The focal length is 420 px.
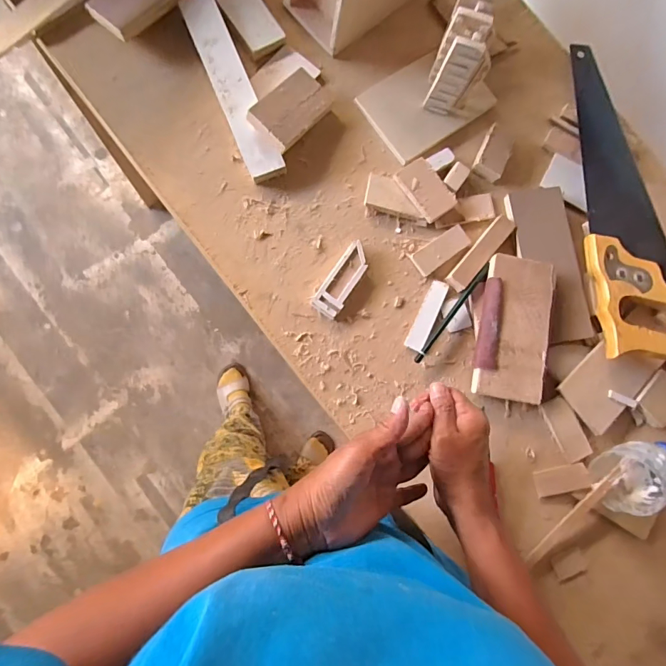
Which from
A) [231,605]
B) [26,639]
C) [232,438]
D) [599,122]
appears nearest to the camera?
[231,605]

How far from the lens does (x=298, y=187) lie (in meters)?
0.471

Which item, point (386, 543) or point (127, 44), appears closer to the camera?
point (386, 543)

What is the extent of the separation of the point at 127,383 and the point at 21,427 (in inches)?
12.22

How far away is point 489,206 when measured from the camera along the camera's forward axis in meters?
0.489

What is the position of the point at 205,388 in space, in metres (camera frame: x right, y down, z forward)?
(-0.375, 0.165, 1.223)

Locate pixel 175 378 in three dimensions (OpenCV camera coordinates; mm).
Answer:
(-465, 135, 1222)

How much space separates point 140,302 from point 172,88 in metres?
0.898

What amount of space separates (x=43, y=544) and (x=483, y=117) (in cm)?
142.1

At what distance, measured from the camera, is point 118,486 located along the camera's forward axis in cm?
117.1

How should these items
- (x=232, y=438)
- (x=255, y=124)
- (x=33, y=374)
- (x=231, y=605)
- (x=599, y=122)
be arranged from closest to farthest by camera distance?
1. (x=231, y=605)
2. (x=255, y=124)
3. (x=599, y=122)
4. (x=232, y=438)
5. (x=33, y=374)

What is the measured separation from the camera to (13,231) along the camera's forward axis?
122.9 cm

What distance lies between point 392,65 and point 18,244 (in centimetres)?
122.6

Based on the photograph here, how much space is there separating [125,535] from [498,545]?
1174 millimetres

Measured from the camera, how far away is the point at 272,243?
0.457m

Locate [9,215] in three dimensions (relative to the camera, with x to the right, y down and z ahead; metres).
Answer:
(-0.960, -0.348, 1.233)

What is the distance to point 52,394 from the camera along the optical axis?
3.883ft

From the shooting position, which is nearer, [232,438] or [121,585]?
[121,585]

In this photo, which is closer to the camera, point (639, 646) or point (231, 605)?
point (231, 605)

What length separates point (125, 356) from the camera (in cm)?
123.2

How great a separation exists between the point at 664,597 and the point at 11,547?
4.688ft

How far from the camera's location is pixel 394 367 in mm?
455

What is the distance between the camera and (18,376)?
3.879ft
